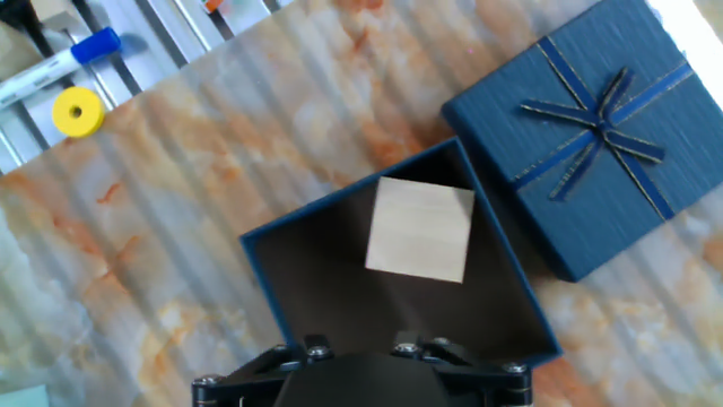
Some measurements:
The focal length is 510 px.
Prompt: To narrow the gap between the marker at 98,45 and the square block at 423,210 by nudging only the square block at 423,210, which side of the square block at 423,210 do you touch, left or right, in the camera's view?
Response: right

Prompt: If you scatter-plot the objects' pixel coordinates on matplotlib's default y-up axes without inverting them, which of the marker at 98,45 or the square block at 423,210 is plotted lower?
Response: the marker

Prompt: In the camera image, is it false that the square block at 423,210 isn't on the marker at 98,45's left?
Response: no

